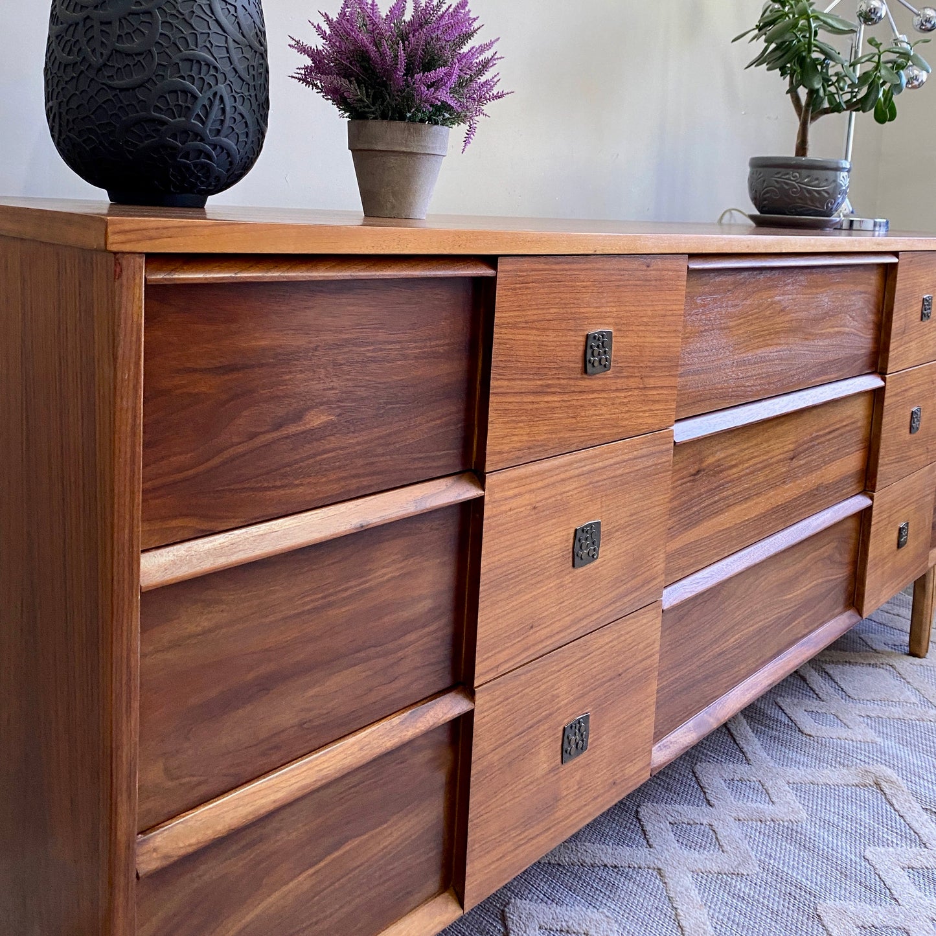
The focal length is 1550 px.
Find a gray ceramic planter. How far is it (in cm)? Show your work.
Location: (799, 185)
Edges: (748, 183), (847, 187)
Apparent size = sqrt((847 - 748)^2 + (187 - 183)^2) = 99 px
Real size: about 14.8 cm
Distance from the camera = focal length * real size / apparent size = 1550 * 14.8 / 99 = 231.7 cm
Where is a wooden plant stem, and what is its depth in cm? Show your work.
Location: (805, 126)
Edges: (801, 155), (811, 91)
Apparent size = sqrt((811 - 801)^2 + (155 - 91)^2) = 65 px
Real size: about 10.3 cm
Distance from the camera = focal length * real size / apparent size = 1550 * 10.3 / 65 = 245.6 cm
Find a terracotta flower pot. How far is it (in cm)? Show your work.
Location: (397, 165)
Edges: (393, 121), (401, 217)
Apparent size = sqrt((401 - 393)^2 + (217 - 121)^2) = 96 px
Real size: about 9.4 cm
Distance from the camera = focal length * real size / apparent size = 1550 * 9.4 / 96 = 151.8 cm
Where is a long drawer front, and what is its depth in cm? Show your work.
Location: (295, 637)
Edges: (140, 744), (480, 494)
Apparent size = sqrt((480 - 140)^2 + (744 - 494)^2) = 422 px
Real size: about 35.8 cm
Distance from the camera = focal length * real size / apparent size = 1550 * 35.8 / 422 = 131.5 cm
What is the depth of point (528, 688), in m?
1.569
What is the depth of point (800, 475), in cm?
206.1
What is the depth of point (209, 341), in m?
1.199
